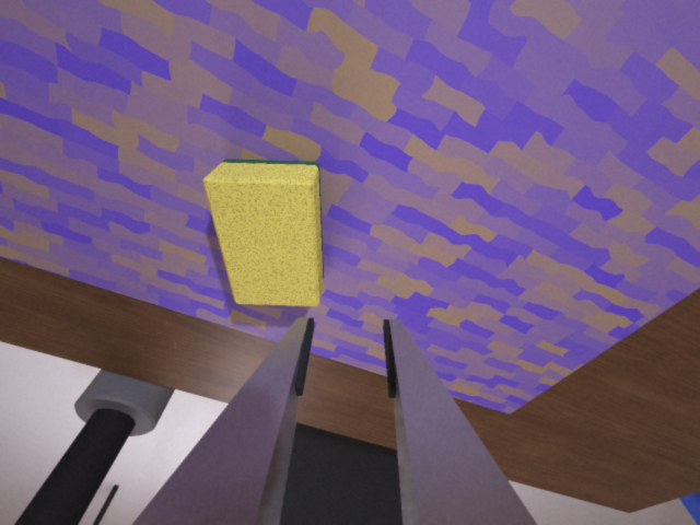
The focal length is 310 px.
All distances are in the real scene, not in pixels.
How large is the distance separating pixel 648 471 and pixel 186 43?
2.428 feet

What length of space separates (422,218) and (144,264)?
0.23 m

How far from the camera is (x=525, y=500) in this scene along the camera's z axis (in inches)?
83.79

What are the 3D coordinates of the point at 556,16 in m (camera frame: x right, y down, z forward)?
(0.104, -0.124, 0.157)

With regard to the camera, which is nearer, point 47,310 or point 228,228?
point 228,228

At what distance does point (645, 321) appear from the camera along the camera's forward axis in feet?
0.92

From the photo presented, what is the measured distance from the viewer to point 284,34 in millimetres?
164

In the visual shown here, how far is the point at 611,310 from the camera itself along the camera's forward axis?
0.893 feet

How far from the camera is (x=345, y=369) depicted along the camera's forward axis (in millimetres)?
336

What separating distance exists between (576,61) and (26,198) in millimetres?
364

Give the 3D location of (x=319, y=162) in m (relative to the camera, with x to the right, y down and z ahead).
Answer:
(-0.020, -0.065, 0.204)

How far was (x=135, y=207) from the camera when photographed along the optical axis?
0.743 feet

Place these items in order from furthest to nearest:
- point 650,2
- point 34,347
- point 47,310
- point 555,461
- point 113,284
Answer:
point 555,461 > point 34,347 > point 47,310 > point 113,284 > point 650,2

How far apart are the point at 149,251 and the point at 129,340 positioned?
0.426ft

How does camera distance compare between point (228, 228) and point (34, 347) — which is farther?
point (34, 347)

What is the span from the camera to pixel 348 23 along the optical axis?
6.34 inches

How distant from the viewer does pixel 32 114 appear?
0.627 feet
